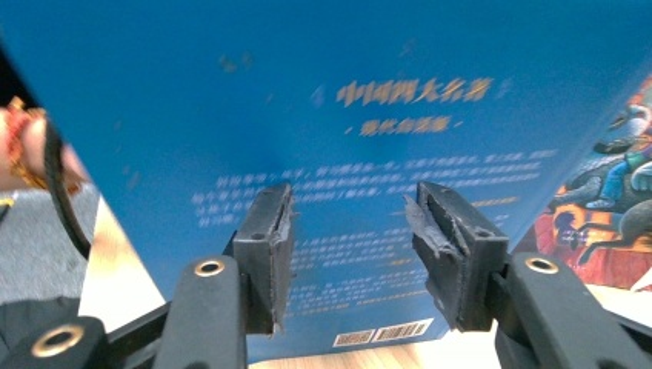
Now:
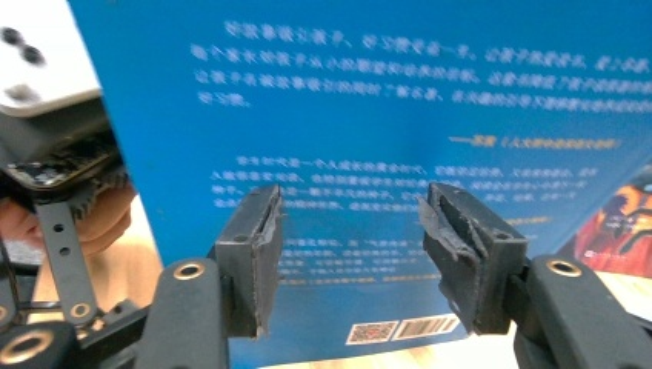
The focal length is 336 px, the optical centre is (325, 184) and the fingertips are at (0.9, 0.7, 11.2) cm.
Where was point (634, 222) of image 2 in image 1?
[585, 235]
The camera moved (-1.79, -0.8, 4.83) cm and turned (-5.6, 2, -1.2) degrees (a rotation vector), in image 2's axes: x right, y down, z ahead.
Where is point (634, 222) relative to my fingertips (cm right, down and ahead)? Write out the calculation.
Match in image 1: (585, 235)
Lens distortion: small
Without the rotation = (585, 235) rotated by (5.6, -2, 1.2) degrees = (563, 206)
Disparity in x = 563 − 634 = -71 px
Pixels from centre = 563 − 325 = 238 px
Depth = (focal length × move right − pixels from centre × move ahead) / disparity = (336 × (-1.79) − 238 × 4.83) / (-71) = (-601.44 − 1149.54) / (-71) = -1750.98 / (-71) = 24.7 cm
Right of the camera ≈ 23.0 cm
Down from the camera ≈ 2.8 cm
From the fingertips = (right, down, depth) − fingertips = (23.0, 2.8, 24.7) − (0.9, 0.7, 11.2) = (22.1, 2.1, 13.5) cm
Is that point where the fingertips would close? no
